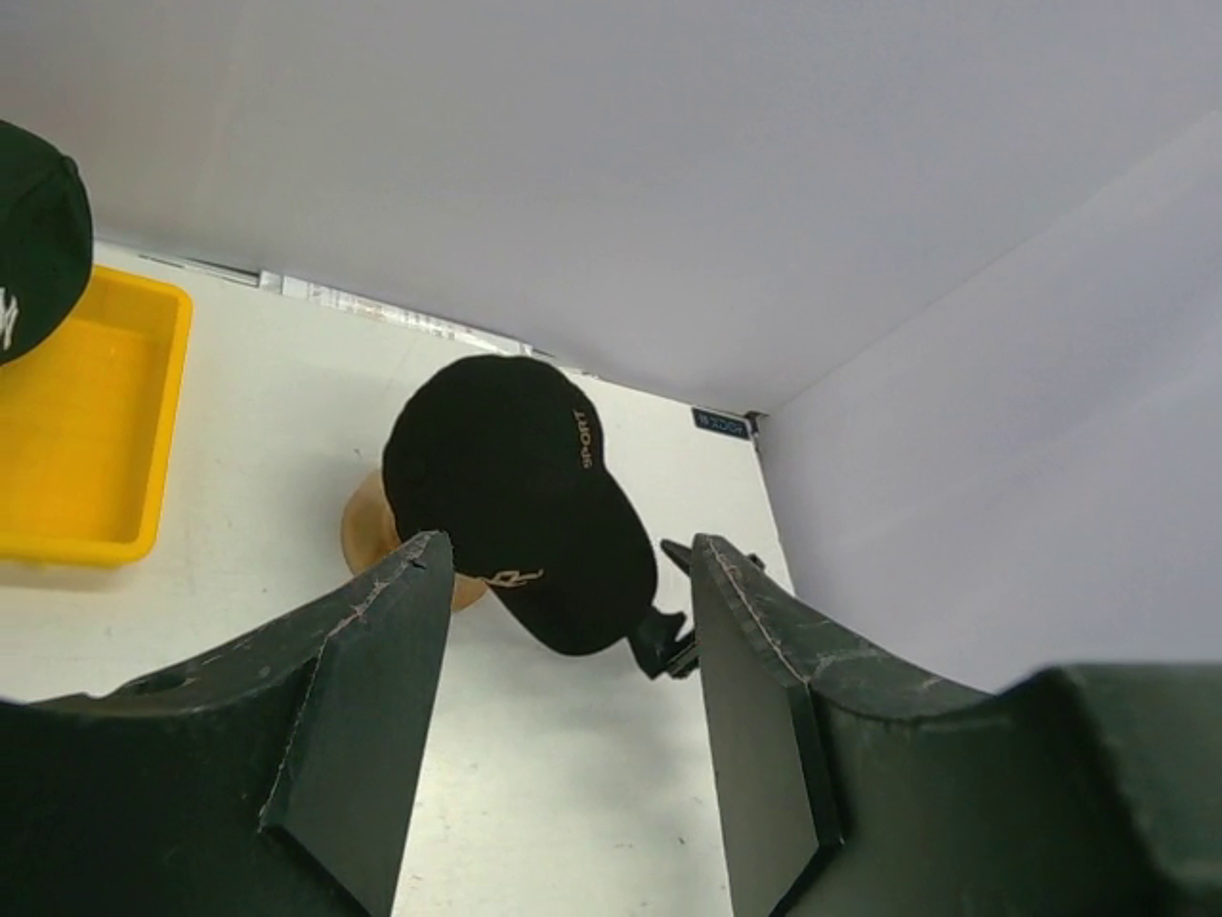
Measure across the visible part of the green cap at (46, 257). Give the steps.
True size ~ 13.2 cm
Opposite edges: (46, 142), (46, 337)
Apparent size = 337 - 142 = 195 px
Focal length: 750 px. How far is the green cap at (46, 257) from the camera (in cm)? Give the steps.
Depth = focal length * true size / apparent size = 750 * 13.2 / 195 = 50.8 cm
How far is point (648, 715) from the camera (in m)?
0.778
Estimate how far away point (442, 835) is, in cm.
60.8
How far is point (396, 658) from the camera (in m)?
0.108
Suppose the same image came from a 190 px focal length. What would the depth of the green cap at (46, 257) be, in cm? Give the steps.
Depth = focal length * true size / apparent size = 190 * 13.2 / 195 = 12.9 cm
